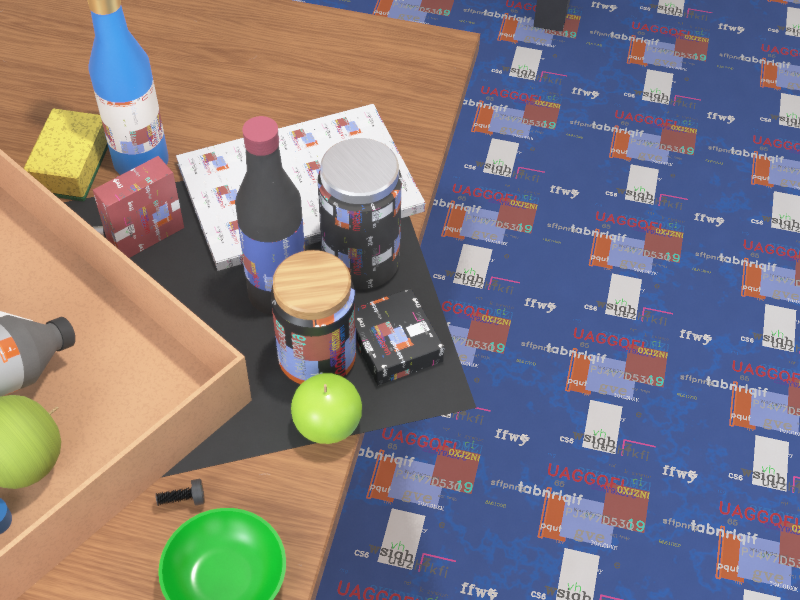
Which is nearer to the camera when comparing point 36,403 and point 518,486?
point 36,403

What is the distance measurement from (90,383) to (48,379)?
0.040 metres

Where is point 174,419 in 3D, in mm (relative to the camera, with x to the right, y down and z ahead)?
(-195, 103, 1024)

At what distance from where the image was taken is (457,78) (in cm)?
137.6

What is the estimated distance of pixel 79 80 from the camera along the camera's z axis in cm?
136.2

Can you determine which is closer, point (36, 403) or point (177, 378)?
point (36, 403)

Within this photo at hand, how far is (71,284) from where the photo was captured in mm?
1187

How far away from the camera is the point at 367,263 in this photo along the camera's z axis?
1.153 m

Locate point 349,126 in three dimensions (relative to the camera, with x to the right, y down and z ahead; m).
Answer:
(-0.056, -0.191, 1.307)

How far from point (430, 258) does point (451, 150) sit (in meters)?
0.257

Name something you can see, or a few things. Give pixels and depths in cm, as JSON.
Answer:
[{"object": "box", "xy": [396, 337], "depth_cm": 112.9}, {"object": "sponge", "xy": [68, 153], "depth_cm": 124.2}]

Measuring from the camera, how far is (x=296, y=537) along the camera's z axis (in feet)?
3.397

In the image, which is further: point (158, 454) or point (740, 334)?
point (740, 334)

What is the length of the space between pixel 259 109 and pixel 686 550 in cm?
90.6

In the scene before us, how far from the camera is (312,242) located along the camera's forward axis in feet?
4.022

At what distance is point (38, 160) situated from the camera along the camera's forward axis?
4.054ft

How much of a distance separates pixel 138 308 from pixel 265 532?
0.285 metres

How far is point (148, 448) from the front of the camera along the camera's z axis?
1.019 m
